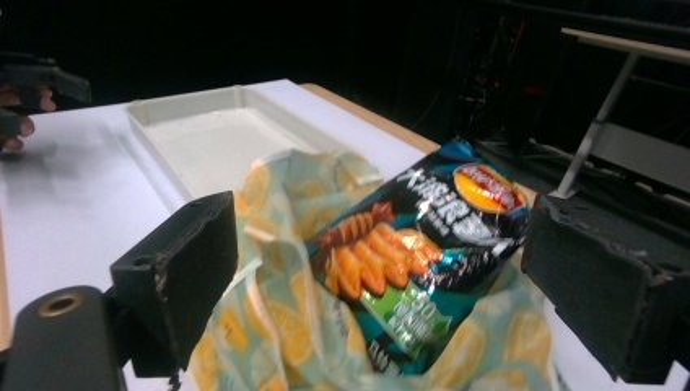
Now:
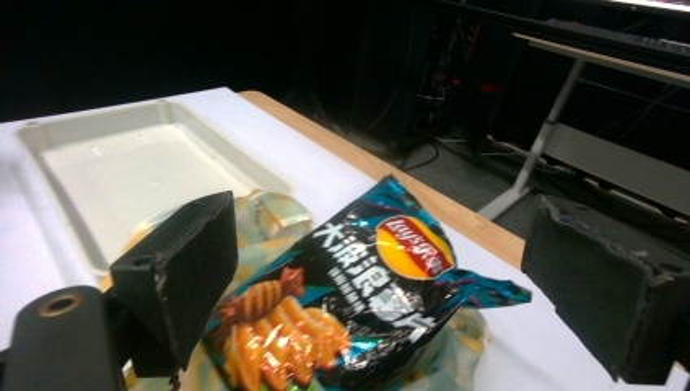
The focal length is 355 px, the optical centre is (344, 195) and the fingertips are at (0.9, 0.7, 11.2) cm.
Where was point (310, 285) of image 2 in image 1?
[399, 214]
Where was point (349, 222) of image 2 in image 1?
[428, 168]
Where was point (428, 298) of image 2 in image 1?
[504, 226]
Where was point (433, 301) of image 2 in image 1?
[508, 229]
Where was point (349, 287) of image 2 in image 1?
[434, 215]
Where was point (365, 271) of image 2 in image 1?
[447, 203]
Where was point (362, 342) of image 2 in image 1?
[450, 255]
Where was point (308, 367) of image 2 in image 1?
[404, 273]
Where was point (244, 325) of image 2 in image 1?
[342, 247]
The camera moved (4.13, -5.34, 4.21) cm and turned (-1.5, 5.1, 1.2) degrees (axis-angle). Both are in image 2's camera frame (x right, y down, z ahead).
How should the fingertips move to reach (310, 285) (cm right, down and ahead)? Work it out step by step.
Same point in image 1: (399, 214)
Lens distortion: small
Without the rotation = (399, 214) rotated by (1.5, -5.1, -1.2) degrees = (367, 204)
Parallax in y = 204 - 285 = -81 px
Pixels from centre = 204 - 195 = 9 px
Depth = (focal length · move down - pixels from centre · move ahead) / parallax = (355 · (-5.34) - 9 · 4.21) / (-81) = (-1895.7 - 37.89) / (-81) = -1933.59 / (-81) = 23.9 cm
Right of the camera = (x - centre x) · depth / focal length = (310 - 344) · 23.9 / 355 = -2.3 cm
Down from the camera = (y - centre y) · depth / focal length = (285 - 195) · 23.9 / 355 = 6.1 cm
From the fingertips = (right, down, depth) - fingertips = (-2.3, 6.1, 23.9) - (0.9, 0.7, 11.2) = (-3.2, 5.4, 12.7) cm
Between the fingers? no
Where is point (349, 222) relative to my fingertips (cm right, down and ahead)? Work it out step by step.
Same point in image 1: (428, 168)
Lens distortion: small
Without the rotation = (428, 168) rotated by (1.5, -5.1, -1.2) degrees = (395, 158)
Parallax in y = 158 - 222 = -64 px
Pixels from centre = 158 - 195 = -37 px
Depth = (focal length · move down - pixels from centre · move ahead) / parallax = (355 · (-5.34) - (-37) · 4.21) / (-64) = (-1895.7 - (-155.77)) / (-64) = -1739.93 / (-64) = 27.2 cm
Right of the camera = (x - centre x) · depth / focal length = (349 - 344) · 27.2 / 355 = 0.4 cm
Down from the camera = (y - centre y) · depth / focal length = (222 - 195) · 27.2 / 355 = 2.1 cm
From the fingertips = (right, down, depth) - fingertips = (0.4, 2.1, 27.2) - (0.9, 0.7, 11.2) = (-0.5, 1.4, 16.0) cm
Between the fingers? no
